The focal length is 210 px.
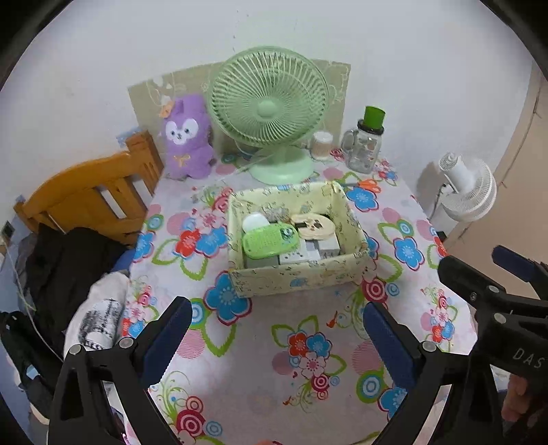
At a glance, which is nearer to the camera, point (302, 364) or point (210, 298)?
point (302, 364)

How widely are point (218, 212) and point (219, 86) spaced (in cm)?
26.8

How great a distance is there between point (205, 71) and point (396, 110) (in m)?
0.581

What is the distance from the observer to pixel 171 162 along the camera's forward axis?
18.77 inches

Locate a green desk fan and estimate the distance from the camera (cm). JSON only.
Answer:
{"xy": [269, 110], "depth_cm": 30.4}

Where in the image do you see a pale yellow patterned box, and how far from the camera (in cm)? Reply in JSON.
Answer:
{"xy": [295, 282], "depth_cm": 30.3}

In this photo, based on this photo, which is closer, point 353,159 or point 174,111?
point 174,111

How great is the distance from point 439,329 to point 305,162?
0.506 m

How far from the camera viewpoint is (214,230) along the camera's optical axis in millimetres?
425

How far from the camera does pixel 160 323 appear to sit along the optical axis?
0.081 metres

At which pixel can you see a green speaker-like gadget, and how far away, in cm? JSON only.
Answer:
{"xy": [269, 239], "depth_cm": 34.1}

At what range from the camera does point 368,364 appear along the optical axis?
269 millimetres

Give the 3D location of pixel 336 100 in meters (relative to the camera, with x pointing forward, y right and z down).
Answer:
(0.486, 0.172, -0.394)

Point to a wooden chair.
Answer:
(89, 192)

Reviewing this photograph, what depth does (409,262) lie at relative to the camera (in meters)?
0.373

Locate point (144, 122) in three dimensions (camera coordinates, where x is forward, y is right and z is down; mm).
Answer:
(442, -376, -333)

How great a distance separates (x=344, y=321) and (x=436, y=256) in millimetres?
279

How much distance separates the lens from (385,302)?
0.330m

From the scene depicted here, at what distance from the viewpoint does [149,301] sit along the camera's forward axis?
0.331 metres

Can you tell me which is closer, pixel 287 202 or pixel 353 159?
pixel 287 202

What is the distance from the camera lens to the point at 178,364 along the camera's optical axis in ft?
0.888
